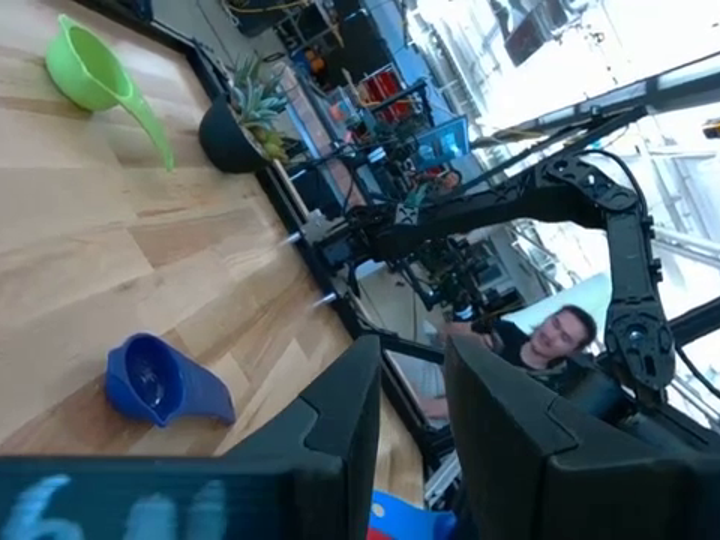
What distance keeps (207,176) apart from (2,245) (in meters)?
0.32

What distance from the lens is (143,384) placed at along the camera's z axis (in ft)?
0.98

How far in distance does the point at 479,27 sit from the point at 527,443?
515.4cm

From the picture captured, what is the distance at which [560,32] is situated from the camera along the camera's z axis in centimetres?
402.1

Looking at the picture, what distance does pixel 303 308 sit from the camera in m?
0.65

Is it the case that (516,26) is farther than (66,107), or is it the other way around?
(516,26)

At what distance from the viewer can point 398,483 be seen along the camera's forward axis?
636 mm

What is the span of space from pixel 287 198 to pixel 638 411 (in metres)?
0.57

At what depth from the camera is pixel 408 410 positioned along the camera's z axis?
0.83m

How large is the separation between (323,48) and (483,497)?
4.93m

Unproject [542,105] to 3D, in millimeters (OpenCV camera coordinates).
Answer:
(1669, -1501, 4396)

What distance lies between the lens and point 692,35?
270.5cm

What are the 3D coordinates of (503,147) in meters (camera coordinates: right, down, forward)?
(1.277, -1.086, 4.294)

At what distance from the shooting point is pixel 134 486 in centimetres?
3.5

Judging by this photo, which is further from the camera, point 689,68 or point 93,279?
point 689,68

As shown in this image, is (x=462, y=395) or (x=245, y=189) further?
(x=245, y=189)

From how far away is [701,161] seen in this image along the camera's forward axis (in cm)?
354.3
